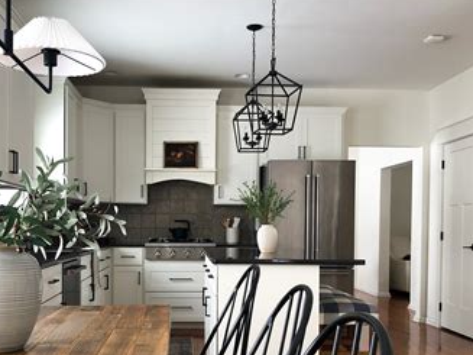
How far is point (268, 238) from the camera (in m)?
3.580
